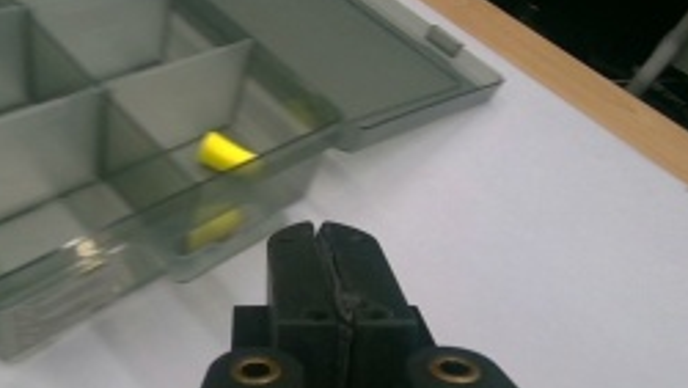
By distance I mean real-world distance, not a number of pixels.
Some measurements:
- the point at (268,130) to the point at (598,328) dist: 14.8 cm
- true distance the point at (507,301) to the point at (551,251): 4.0 cm
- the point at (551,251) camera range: 25.9 cm
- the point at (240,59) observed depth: 22.1 cm
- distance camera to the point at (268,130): 24.2 cm
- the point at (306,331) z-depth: 7.9 cm
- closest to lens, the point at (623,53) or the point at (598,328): The point at (598,328)
